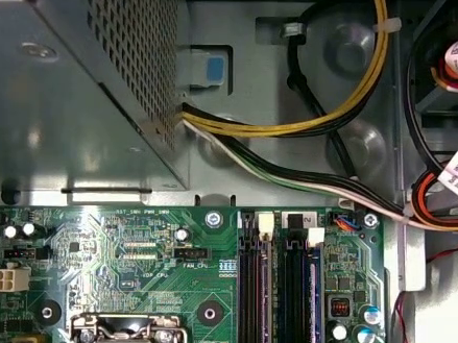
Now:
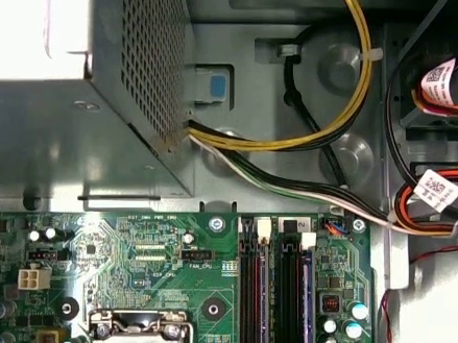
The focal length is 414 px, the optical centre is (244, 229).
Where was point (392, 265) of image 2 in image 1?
[408, 264]
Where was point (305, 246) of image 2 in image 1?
[312, 243]
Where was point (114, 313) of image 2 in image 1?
[99, 317]
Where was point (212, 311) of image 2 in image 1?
[208, 315]
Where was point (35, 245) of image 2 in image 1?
[13, 242]
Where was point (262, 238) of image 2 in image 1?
[264, 234]
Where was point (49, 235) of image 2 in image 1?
[27, 230]
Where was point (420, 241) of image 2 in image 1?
[438, 238]
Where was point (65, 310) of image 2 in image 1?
[45, 314]
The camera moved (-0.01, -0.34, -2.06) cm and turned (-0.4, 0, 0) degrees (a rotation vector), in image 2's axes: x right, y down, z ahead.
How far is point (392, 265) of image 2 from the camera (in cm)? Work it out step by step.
Match in image 1: (408, 264)
Lens distortion: small
Without the rotation = (408, 264) rotated by (0.4, 0, 0) degrees = (408, 261)
Parallax in x = 408 - 392 = 16 px
Pixels from centre = 408 - 244 = 164 px
Depth = (focal length × move right - pixels from centre × move ahead) / parallax = (414 × (-0.01) - 164 × (-2.06)) / 16 = (-4.14 - (-337.84)) / 16 = 333.7 / 16 = 20.9 cm
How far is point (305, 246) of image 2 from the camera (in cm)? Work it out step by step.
Match in image 1: (312, 243)
Lens distortion: small
Without the rotation = (312, 243) rotated by (0.4, 0, 0) degrees = (312, 240)
Parallax in x = 312 - 305 = 7 px, too small to triangulate
Estimated depth ≈ 19.3 cm
